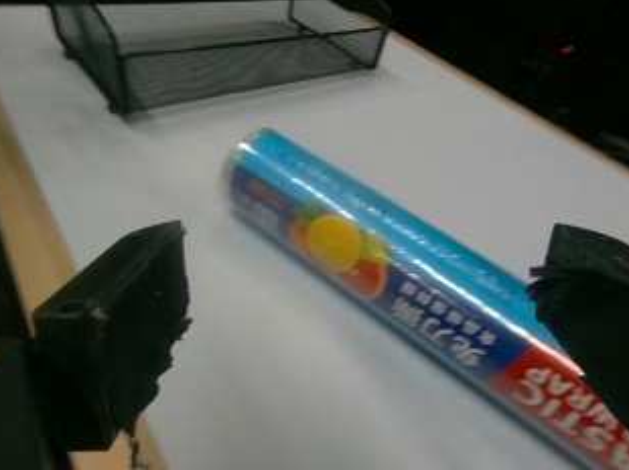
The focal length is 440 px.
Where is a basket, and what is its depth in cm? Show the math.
Position in the image: (128, 29)
Endpoints: (65, 49), (380, 49)
Size in the image = 380 - 65 = 315 px
Actual size ~ 32.5 cm
Depth = focal length * actual size / size in the image = 440 * 32.5 / 315 = 45.4 cm
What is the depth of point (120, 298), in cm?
6.4
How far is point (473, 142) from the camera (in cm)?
45.8
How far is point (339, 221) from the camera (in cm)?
24.7
